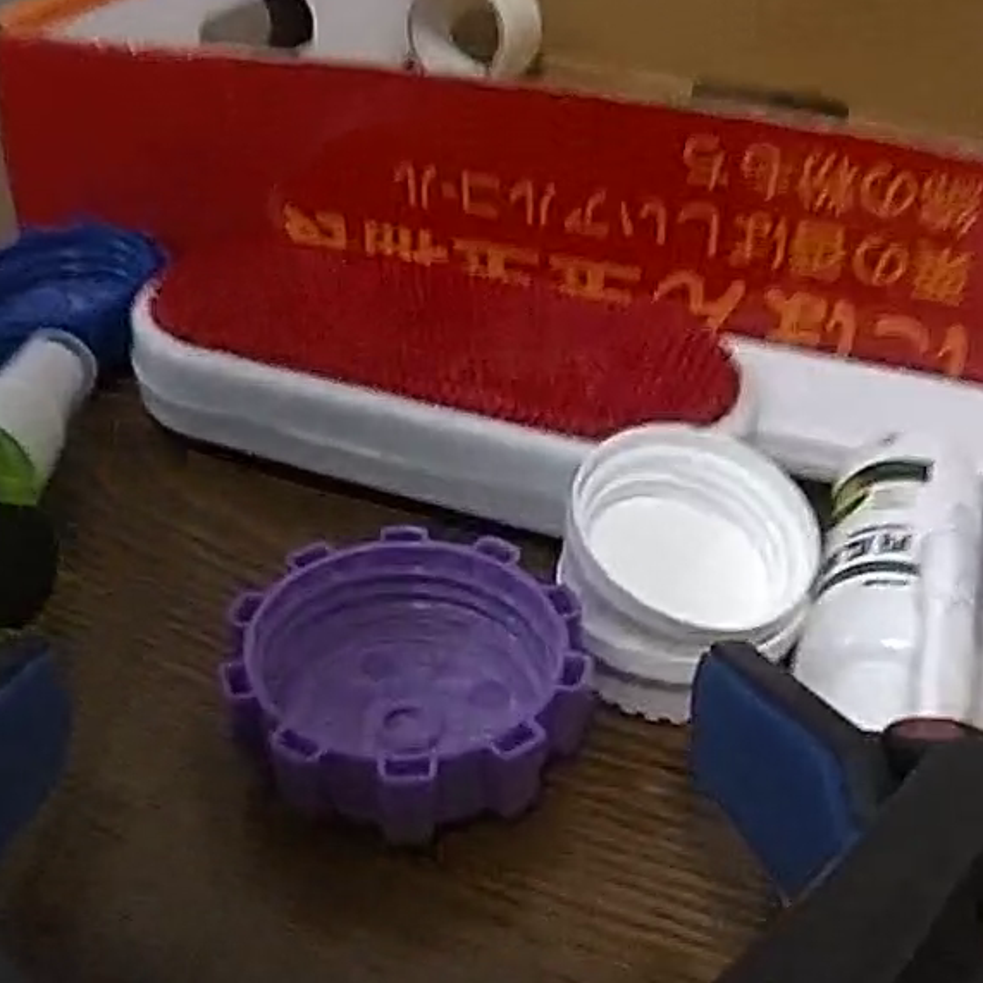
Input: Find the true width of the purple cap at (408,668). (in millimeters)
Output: 53 mm
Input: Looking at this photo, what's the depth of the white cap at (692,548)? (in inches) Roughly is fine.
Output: 8 in
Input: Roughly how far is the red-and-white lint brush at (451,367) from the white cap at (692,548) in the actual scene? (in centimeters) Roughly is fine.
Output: 7 cm
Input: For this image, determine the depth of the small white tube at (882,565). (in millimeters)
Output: 187 mm
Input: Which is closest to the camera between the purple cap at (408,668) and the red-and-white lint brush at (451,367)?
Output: The purple cap
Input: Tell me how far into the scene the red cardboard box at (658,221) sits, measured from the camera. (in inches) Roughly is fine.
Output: 10 in
